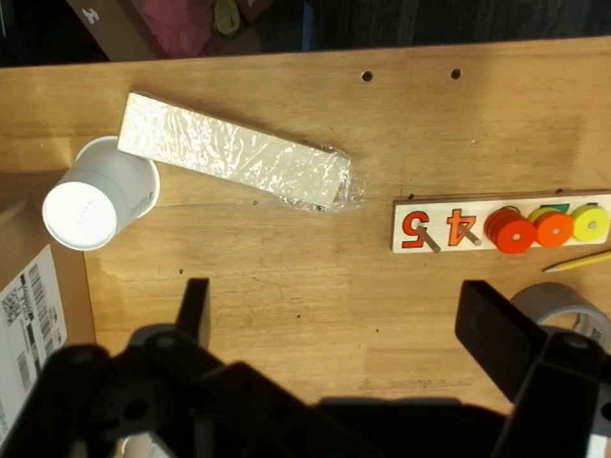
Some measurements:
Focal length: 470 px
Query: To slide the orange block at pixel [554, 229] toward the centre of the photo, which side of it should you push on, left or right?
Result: right
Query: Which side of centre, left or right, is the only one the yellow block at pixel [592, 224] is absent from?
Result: left
